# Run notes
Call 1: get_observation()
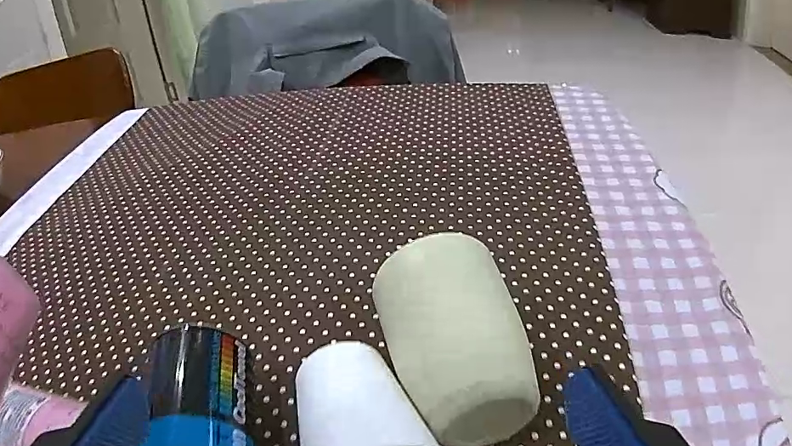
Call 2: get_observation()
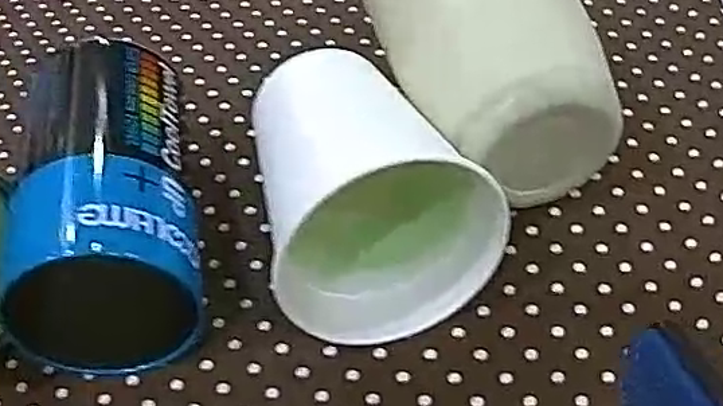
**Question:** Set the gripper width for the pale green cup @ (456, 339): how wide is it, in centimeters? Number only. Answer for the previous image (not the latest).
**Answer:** 7.1

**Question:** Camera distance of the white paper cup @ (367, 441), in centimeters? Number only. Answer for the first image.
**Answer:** 20.8

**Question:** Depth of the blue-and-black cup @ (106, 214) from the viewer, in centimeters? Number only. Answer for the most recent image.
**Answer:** 24.2

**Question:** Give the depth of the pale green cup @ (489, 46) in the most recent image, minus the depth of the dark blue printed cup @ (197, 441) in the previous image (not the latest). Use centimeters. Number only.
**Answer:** 3.9

